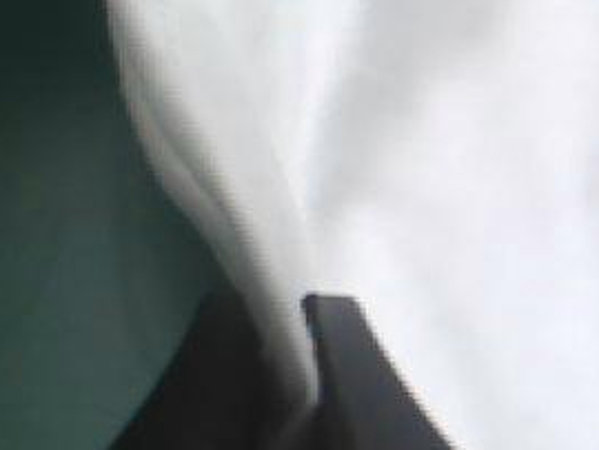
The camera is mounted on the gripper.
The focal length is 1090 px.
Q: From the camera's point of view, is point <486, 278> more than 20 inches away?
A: No
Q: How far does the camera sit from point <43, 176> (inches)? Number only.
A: 6.6
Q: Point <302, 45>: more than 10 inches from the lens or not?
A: No
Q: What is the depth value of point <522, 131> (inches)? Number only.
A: 7.2
